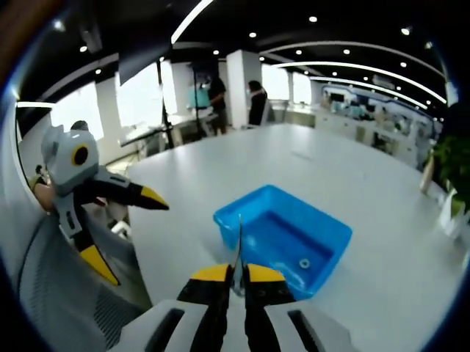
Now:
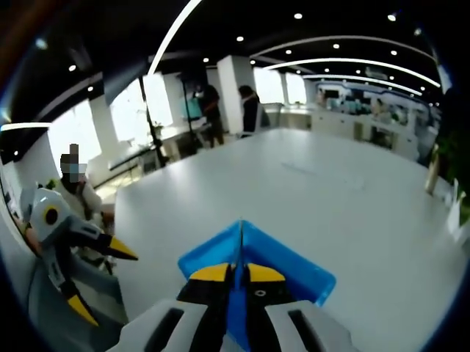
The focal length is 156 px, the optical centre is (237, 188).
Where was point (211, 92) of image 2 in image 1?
[219, 85]
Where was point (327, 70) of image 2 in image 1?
[335, 73]
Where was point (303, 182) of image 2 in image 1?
[310, 168]
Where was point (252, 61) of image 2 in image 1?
[262, 58]
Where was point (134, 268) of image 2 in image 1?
[151, 233]
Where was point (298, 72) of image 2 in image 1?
[306, 73]
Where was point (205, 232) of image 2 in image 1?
[225, 201]
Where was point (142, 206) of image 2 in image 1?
[156, 179]
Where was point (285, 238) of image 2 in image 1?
hidden
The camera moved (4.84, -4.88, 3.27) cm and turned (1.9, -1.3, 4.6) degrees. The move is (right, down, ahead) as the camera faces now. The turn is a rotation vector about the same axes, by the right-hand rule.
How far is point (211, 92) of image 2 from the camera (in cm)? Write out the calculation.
Same point in image 1: (219, 85)
Lens distortion: too large to triangulate
Estimated depth ≈ 198.7 cm
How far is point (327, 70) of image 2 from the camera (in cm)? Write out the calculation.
Same point in image 1: (335, 73)
Lens distortion: too large to triangulate
Estimated depth ≈ 337.2 cm
